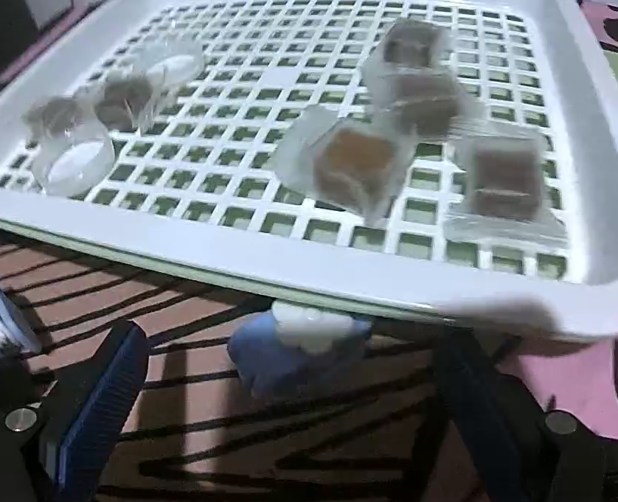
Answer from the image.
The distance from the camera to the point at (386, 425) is 0.124 m.
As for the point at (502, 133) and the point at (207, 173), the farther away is the point at (207, 173).
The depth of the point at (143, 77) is 0.208 m.
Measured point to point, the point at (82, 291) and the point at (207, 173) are 0.071 m apart.
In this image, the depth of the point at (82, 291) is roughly 0.166 m.
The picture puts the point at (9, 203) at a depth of 0.147 m.
